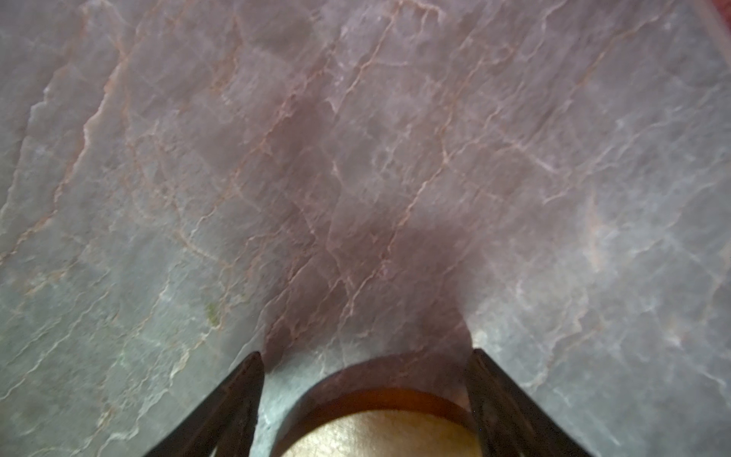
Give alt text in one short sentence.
Two dark gripper fingers flank a round, pale-gold and brown object on a grey veined surface.
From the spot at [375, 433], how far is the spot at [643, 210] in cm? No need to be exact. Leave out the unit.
12
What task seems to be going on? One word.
Grasping
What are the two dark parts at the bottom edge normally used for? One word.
Gripping
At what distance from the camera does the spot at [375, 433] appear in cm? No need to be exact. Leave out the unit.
9
